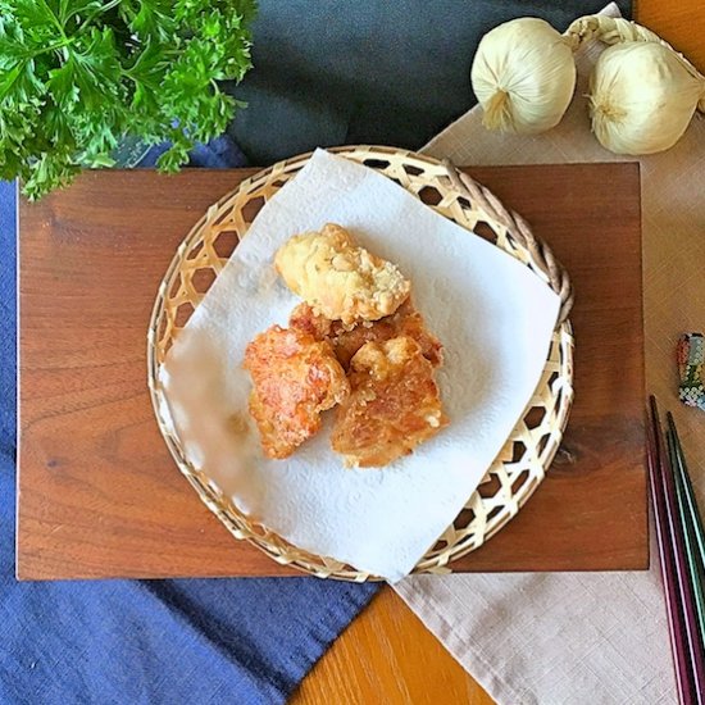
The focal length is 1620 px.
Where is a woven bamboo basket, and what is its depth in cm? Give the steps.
Pixel: (463, 212)
Edges: (194, 231), (551, 458)
Apparent size = √((551 - 194)² + (458 - 231)²) = 423 px
True size ≈ 22.1 cm
Depth = focal length · true size / apparent size = 1620 · 22.1 / 423 = 84.6 cm
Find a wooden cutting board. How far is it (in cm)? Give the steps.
Pixel: (130, 462)
Edges: (22, 390), (642, 374)
Apparent size = √((642 - 22)² + (390 - 374)²) = 620 px
True size ≈ 32.7 cm
Depth = focal length · true size / apparent size = 1620 · 32.7 / 620 = 85.4 cm
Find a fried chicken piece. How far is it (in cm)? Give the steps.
Pixel: (368, 332)
Edges: (289, 323), (440, 341)
Apparent size = √((440 - 289)² + (341 - 323)²) = 152 px
True size ≈ 7.8 cm
Depth = focal length · true size / apparent size = 1620 · 7.8 / 152 = 83.1 cm
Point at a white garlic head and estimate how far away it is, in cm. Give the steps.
Pixel: (523, 76)
Edges: (518, 132), (528, 17)
Apparent size = √((528 - 518)² + (132 - 17)²) = 115 px
True size ≈ 6.2 cm
Depth = focal length · true size / apparent size = 1620 · 6.2 / 115 = 87.3 cm
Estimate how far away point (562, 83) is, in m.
0.867
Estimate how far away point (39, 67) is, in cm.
73.2
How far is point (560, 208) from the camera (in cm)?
85.5
